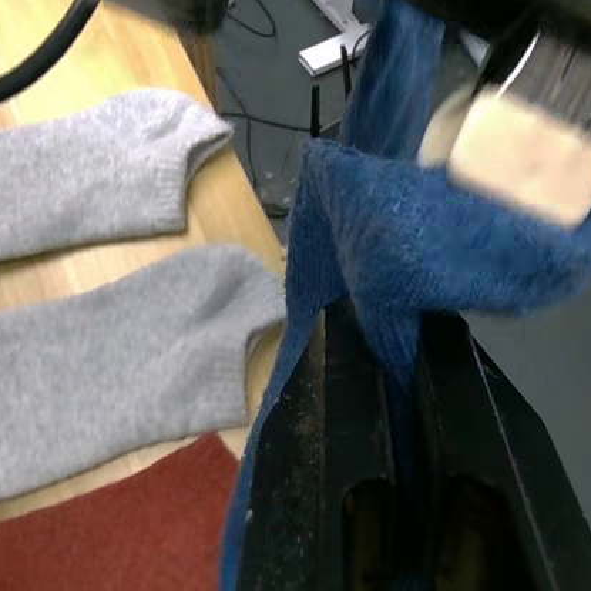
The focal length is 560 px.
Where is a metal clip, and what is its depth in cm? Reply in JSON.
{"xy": [534, 120], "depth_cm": 7.3}
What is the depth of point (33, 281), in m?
0.27
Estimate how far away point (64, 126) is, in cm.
29.5
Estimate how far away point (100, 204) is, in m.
0.28
